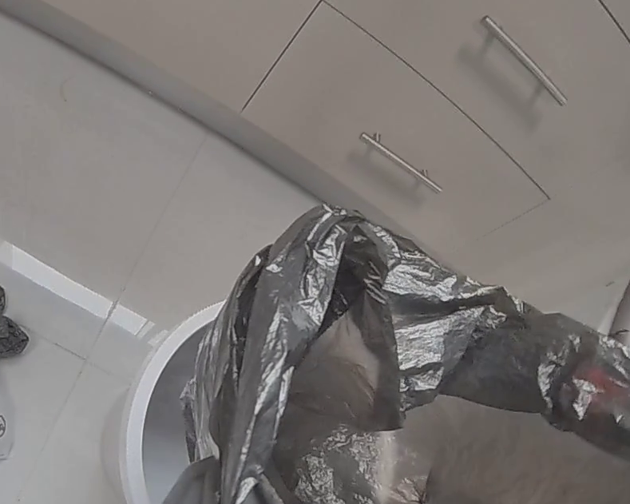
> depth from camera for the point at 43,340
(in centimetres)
41.4 cm or so.
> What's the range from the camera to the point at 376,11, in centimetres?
I'd estimate 46.4 cm.
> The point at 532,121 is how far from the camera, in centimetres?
Somewhere near 53.7 cm.
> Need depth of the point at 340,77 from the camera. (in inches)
The depth is 21.4 in.
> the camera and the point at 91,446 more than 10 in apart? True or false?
true
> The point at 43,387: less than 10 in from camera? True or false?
false
